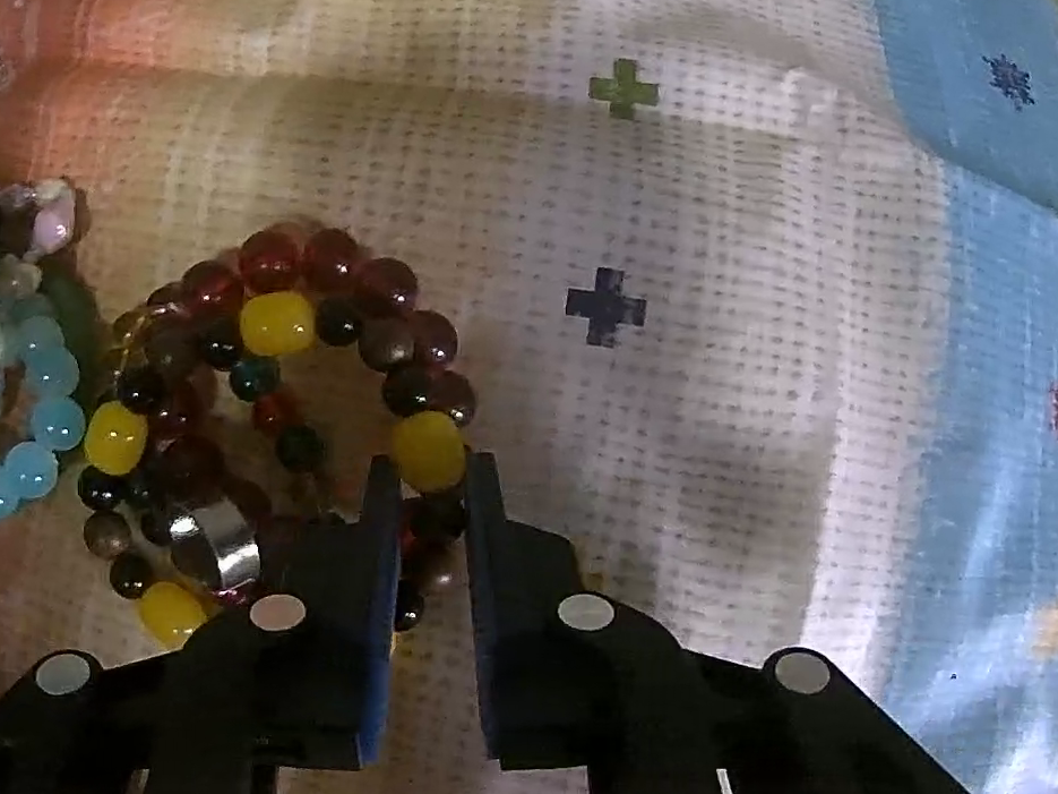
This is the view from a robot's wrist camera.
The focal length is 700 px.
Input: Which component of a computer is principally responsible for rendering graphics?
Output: The graphics processing unit
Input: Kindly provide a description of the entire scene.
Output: Strings of dark red, black, brown and yellow beads lie on a light, textured cloth printed with crosses and blue areas. A string of light blue beads is partly visible at the left edge. The two jaws of a black gripper extend from the bottom of the view, with a yellow bead near their tips.
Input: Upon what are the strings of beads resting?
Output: On a patterned cloth
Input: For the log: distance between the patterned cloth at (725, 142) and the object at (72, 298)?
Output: around 158 mm
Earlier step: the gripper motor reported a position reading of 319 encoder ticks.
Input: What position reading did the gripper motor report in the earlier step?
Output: The gripper motor reported a position reading of 319 encoder ticks.
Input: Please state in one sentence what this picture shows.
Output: A black gripper is positioned over beaded bracelets that lie on a patterned cloth.
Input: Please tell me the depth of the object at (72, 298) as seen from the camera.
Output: around 148 mm
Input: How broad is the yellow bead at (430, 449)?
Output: around 13 mm
